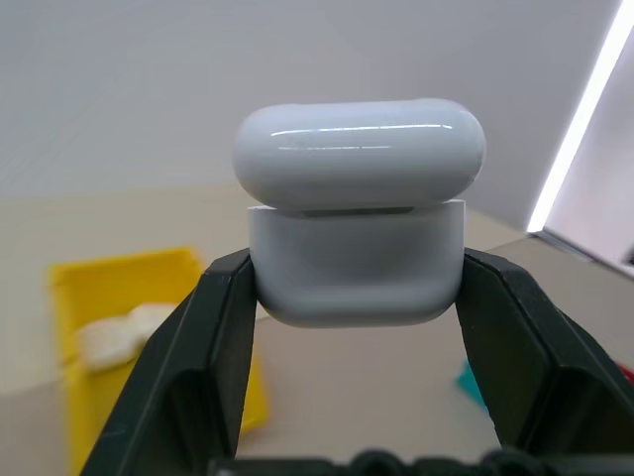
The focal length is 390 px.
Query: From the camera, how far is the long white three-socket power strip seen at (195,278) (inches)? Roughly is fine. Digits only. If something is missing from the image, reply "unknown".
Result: unknown
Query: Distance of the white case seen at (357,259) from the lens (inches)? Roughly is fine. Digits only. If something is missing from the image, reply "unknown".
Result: 3
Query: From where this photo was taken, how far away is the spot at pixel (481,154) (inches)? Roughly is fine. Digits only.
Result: 3
